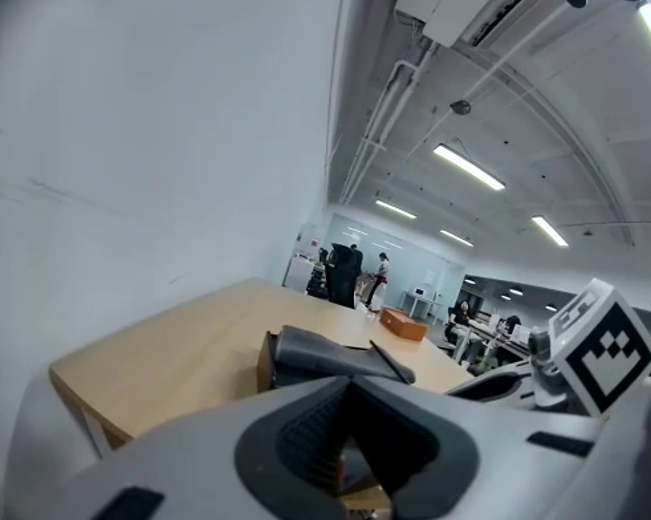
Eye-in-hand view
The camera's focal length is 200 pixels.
which nearer the point at <489, 220> vs the point at <297, 174> = point at <297, 174>
which nearer the point at <467, 248> vs the point at <410, 328> = point at <410, 328>
which nearer the point at <367, 134> vs the point at <423, 354> = point at <423, 354>
